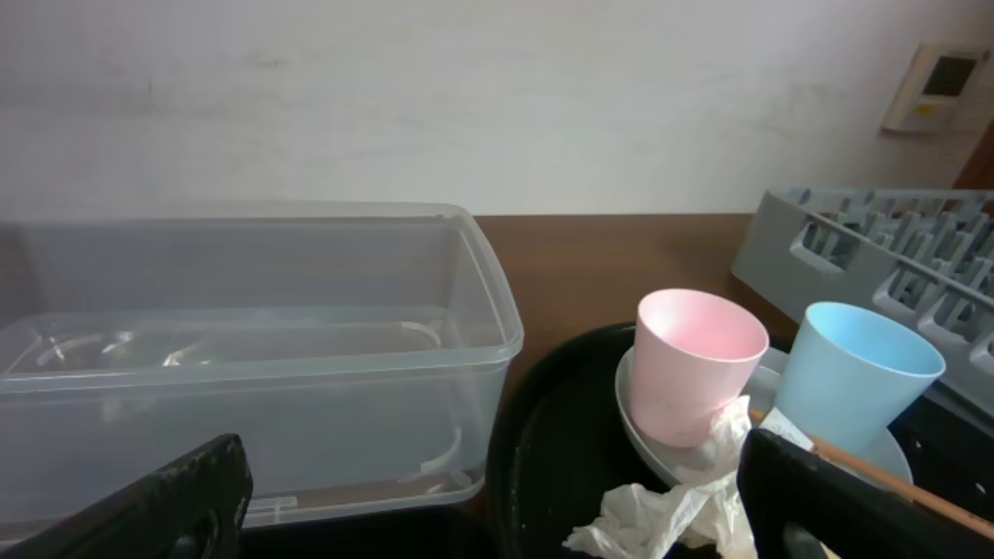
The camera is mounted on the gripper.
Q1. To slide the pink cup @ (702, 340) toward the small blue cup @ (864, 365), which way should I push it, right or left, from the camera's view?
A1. Right.

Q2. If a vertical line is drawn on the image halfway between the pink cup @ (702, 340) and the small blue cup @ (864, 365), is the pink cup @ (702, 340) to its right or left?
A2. Left.

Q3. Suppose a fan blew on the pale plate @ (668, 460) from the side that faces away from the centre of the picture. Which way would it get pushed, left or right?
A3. Left.

